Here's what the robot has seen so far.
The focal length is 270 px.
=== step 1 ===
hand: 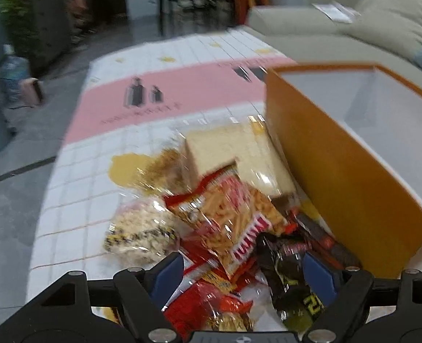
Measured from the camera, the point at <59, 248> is 28.6 cm away.
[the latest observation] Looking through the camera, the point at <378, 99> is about 40.4 cm away.
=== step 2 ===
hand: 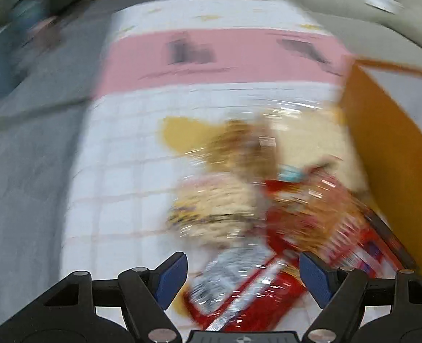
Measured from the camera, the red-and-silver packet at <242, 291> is 20.8 cm away.
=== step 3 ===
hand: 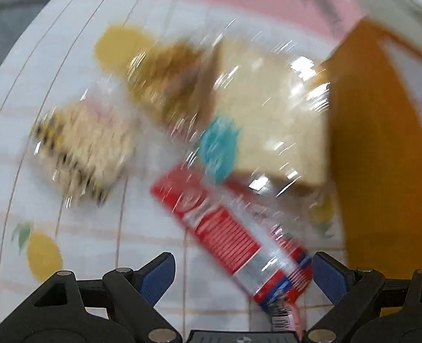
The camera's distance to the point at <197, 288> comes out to 17.1 cm.
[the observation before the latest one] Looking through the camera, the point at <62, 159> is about 85.7 cm away.
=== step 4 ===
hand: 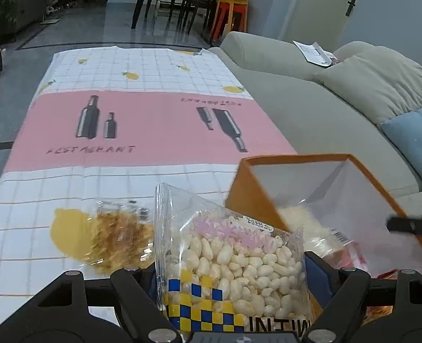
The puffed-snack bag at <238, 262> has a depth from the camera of 12.1 cm.
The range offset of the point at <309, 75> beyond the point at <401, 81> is 28.8 cm.
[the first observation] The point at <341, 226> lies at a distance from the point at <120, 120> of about 43.1 cm.
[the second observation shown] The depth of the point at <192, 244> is 24.4 cm.
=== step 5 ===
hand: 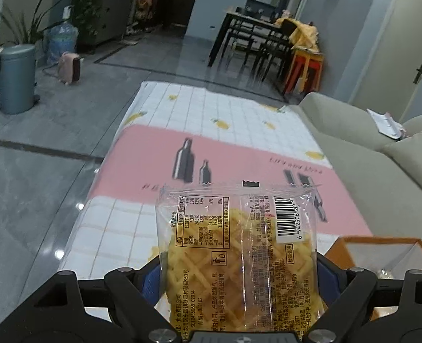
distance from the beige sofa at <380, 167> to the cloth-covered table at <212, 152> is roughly 62.8 cm
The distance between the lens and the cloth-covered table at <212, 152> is 62.2 cm.
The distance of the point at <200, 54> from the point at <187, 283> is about 369.6 cm.
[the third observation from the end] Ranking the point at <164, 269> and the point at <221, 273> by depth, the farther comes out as the point at <221, 273>.
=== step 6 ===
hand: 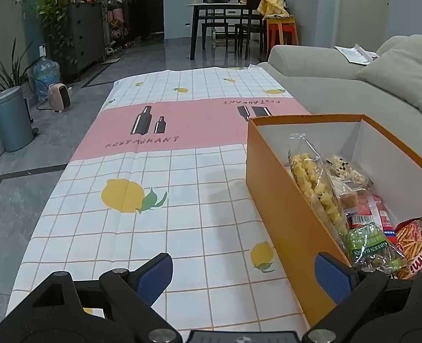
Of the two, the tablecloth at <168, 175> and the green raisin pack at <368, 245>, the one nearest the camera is the green raisin pack.
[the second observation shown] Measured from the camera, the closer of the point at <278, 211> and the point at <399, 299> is the point at <399, 299>.
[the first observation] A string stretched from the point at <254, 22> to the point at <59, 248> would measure 118.6 cm.
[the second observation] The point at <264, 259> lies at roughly 22.6 cm from the camera.
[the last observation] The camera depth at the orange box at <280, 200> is 27.6 cm.
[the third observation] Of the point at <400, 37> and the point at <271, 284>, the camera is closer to the point at <271, 284>.
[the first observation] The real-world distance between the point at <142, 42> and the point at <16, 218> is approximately 236.3 cm.
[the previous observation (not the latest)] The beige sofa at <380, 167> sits 83.2 cm from the camera.
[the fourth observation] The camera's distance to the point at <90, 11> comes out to 319.5 cm.
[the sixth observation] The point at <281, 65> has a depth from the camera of 110.3 cm.
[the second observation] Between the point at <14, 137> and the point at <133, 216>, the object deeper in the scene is the point at <14, 137>.
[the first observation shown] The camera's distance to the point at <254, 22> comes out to 110.7 cm.
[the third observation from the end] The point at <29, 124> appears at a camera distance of 45.5 cm.
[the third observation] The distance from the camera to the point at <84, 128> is 18.1 cm.
